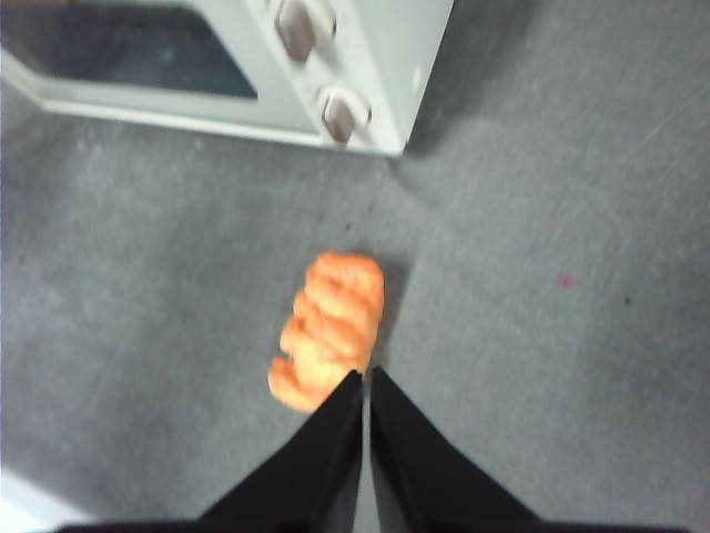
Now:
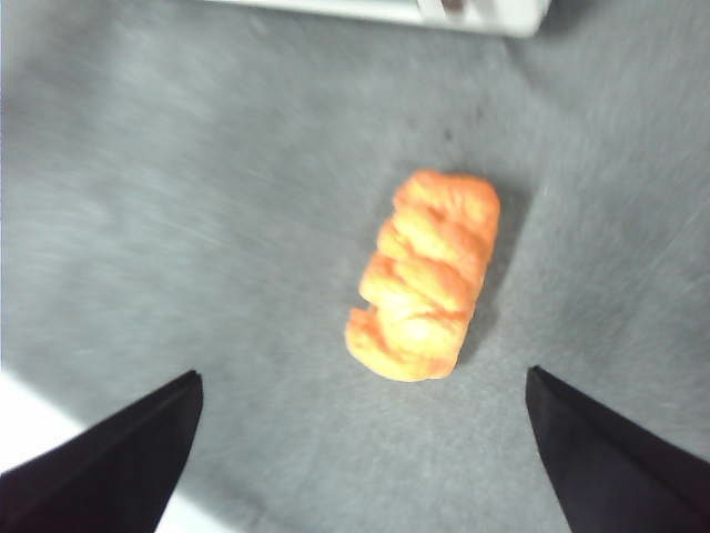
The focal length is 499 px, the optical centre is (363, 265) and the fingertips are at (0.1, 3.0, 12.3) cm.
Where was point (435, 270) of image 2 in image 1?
[336, 325]
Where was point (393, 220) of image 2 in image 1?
[304, 290]
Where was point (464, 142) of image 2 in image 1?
[360, 231]
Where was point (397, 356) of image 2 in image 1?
[308, 394]
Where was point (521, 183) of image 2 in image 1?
[402, 260]
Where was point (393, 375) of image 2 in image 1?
[304, 408]
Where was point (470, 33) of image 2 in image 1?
[358, 154]
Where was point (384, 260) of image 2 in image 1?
[298, 320]
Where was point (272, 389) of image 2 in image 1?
[207, 434]
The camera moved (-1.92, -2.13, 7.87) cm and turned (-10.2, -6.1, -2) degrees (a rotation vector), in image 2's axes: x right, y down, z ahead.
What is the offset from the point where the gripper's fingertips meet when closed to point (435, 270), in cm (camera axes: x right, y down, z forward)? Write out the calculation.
Same point in image 1: (336, 325)
Lens distortion: small
With the camera's turn undone = (336, 325) rotated by (10.2, 6.1, 2) degrees = (389, 236)
Parallax in x = 389 - 435 = -46 px
Pixels from centre = 389 - 363 = 26 px
Depth = (focal length · move right - pixels from centre · move ahead) / parallax = (499 · (-1.92) - 26 · 7.87) / (-46) = (-958.08 - 204.62) / (-46) = -1162.7 / (-46) = 25.3 cm
Right of the camera = (x - centre x) · depth / focal length = (435 - 363) · 25.3 / 499 = 3.7 cm
Down from the camera = (y - centre y) · depth / focal length = (270 - 265) · 25.3 / 499 = 0.3 cm
From the fingertips = (right, down, depth) - fingertips = (3.7, 0.3, 25.3) - (0.1, 3.0, 12.3) = (3.6, -2.7, 13.0) cm
Would the fingertips close on that exact spot? no
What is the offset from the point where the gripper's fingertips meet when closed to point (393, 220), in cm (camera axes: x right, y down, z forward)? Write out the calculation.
Same point in image 1: (304, 290)
Lens distortion: small
With the camera's turn undone = (304, 290) rotated by (10.2, 6.1, 2) degrees = (358, 200)
Parallax in x = 358 - 393 = -35 px
Pixels from centre = 358 - 363 = -5 px
Depth = (focal length · move right - pixels from centre · move ahead) / parallax = (499 · (-1.92) - (-5) · 7.87) / (-35) = (-958.08 - (-39.35)) / (-35) = -918.73 / (-35) = 26.2 cm
Right of the camera = (x - centre x) · depth / focal length = (393 - 363) · 26.2 / 499 = 1.6 cm
Down from the camera = (y - centre y) · depth / focal length = (220 - 265) · 26.2 / 499 = -2.4 cm
From the fingertips = (right, down, depth) - fingertips = (1.6, -2.4, 26.2) - (0.1, 3.0, 12.3) = (1.5, -5.4, 13.9) cm
Would the fingertips close on that exact spot? no
